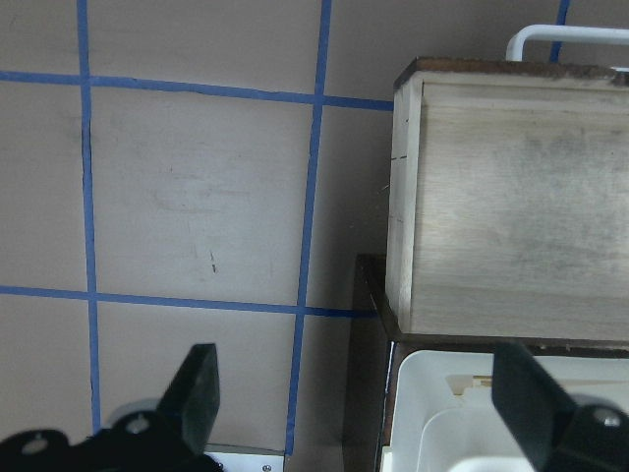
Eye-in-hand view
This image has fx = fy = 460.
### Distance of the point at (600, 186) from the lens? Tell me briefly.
The point at (600, 186) appears at a camera distance of 393 millimeters.

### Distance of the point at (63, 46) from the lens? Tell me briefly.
The point at (63, 46) appears at a camera distance of 461 millimeters.

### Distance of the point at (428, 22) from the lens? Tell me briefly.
The point at (428, 22) appears at a camera distance of 464 millimeters.

